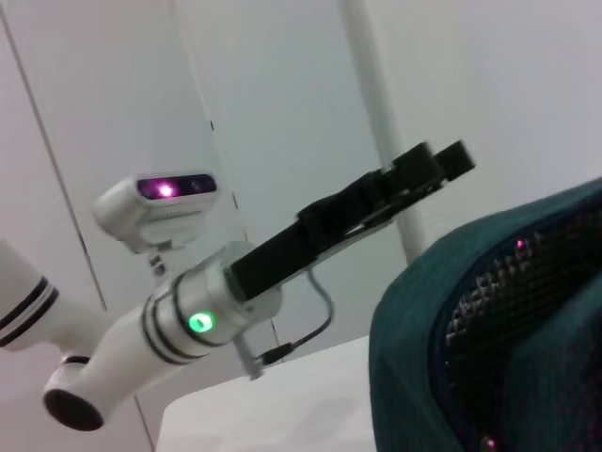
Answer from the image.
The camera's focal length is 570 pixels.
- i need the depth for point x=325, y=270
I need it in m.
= 1.139
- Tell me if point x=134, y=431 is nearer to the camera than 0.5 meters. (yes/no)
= No.
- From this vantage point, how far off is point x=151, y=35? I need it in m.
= 1.171
